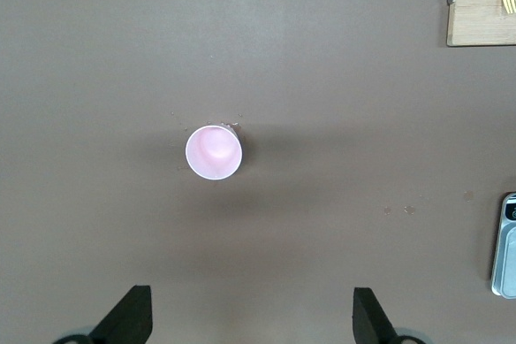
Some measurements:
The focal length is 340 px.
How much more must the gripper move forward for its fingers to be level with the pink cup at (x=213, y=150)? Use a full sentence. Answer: The approach-axis offset between the TCP and the pink cup at (x=213, y=150) is 366 millimeters.
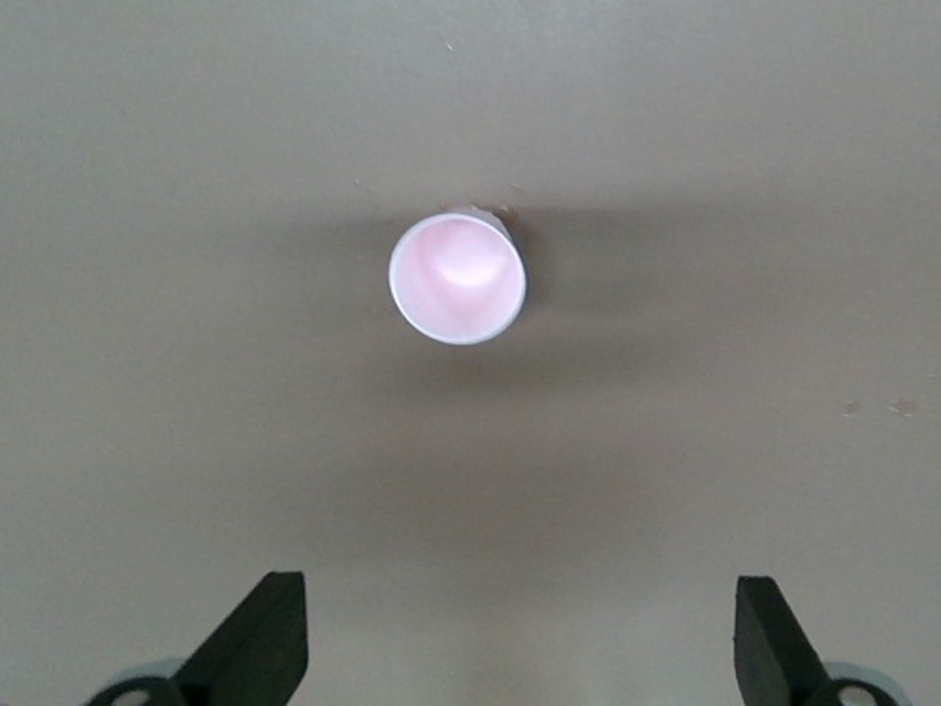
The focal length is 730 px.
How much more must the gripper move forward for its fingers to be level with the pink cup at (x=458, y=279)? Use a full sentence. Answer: The approach-axis offset between the TCP and the pink cup at (x=458, y=279) is 315 millimeters.
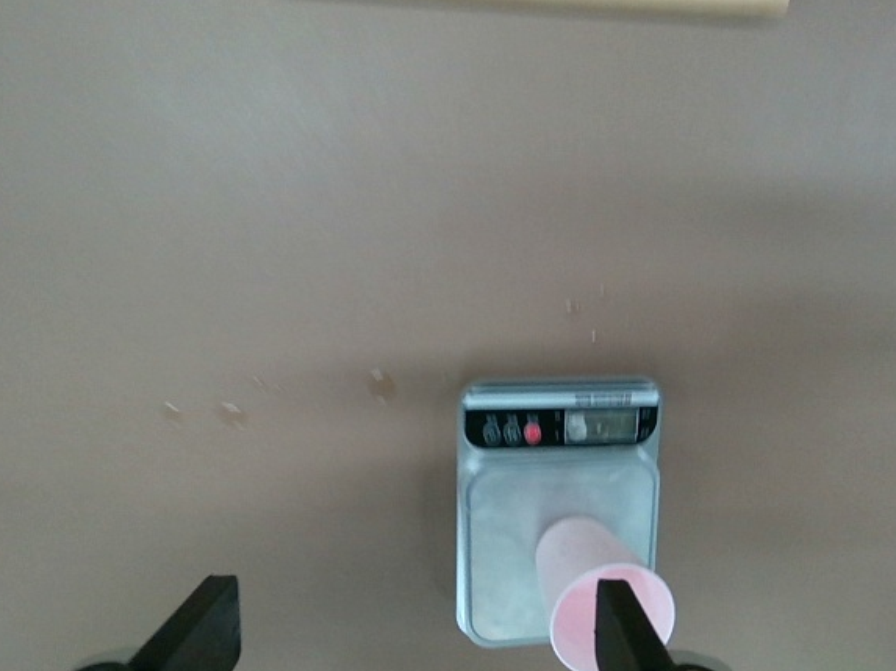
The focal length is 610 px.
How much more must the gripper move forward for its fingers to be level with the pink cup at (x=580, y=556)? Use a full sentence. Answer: The approach-axis offset between the TCP and the pink cup at (x=580, y=556) is 204 millimeters.
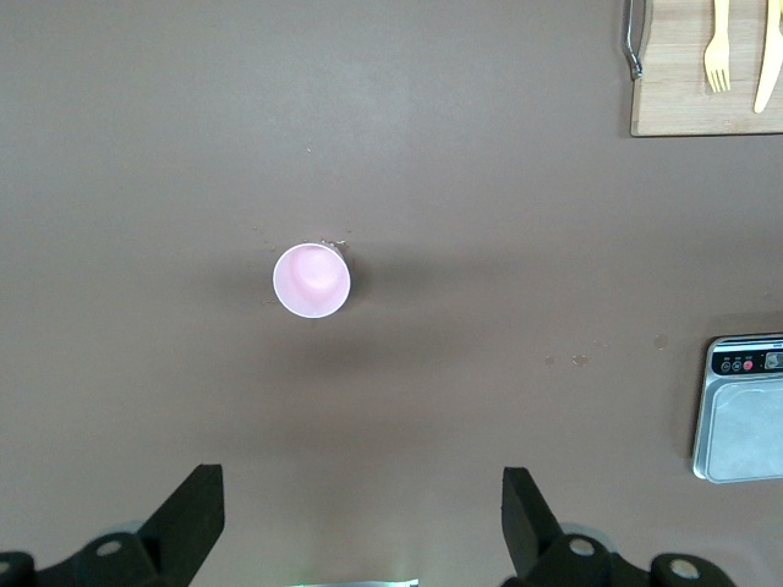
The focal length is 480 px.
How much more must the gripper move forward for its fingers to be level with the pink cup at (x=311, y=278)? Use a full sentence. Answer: The approach-axis offset between the TCP and the pink cup at (x=311, y=278) is 371 millimeters.
